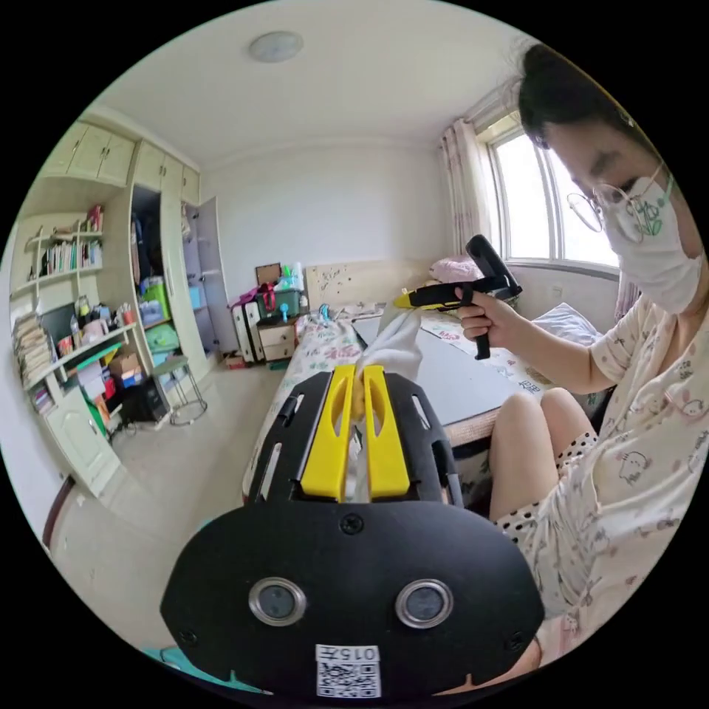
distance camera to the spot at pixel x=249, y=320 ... 3527 mm
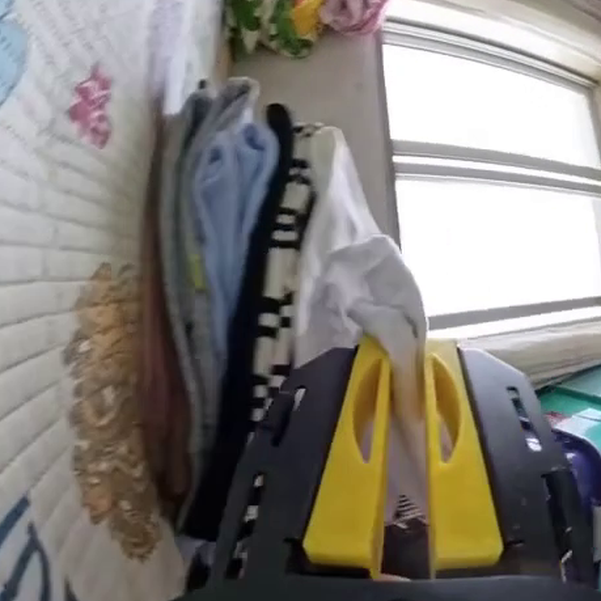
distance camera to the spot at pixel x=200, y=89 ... 584 mm
